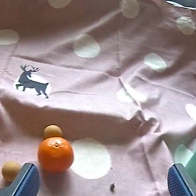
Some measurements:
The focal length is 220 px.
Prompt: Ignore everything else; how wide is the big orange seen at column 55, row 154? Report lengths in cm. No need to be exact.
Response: 4 cm

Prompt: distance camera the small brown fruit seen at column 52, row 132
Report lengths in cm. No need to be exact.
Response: 29 cm

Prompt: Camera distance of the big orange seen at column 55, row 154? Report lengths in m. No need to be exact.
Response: 0.25 m

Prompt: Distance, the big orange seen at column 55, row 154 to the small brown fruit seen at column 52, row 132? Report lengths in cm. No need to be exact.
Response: 5 cm

